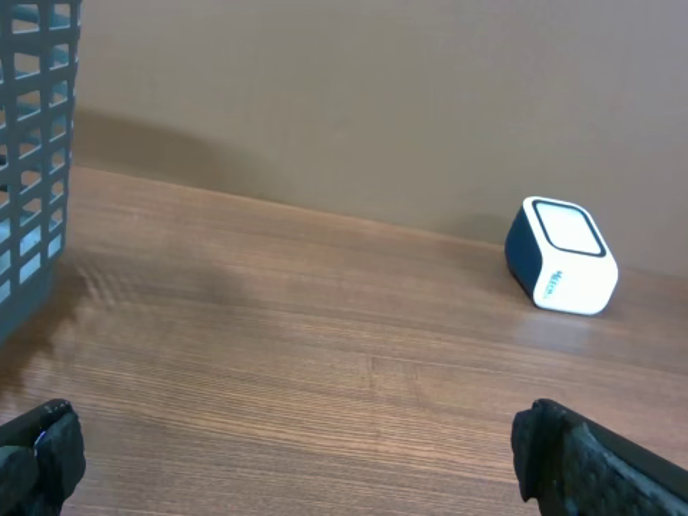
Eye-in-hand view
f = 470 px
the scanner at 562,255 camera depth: 511 millimeters
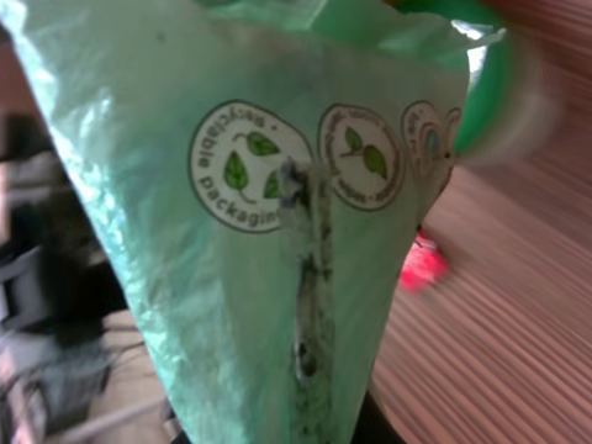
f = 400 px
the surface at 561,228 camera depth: 199 millimeters
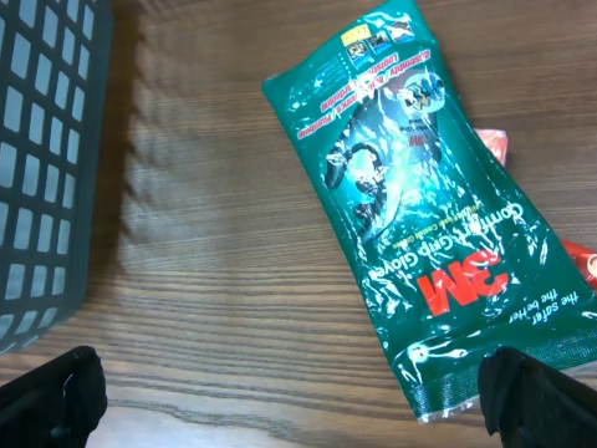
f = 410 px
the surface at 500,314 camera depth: 265 millimeters
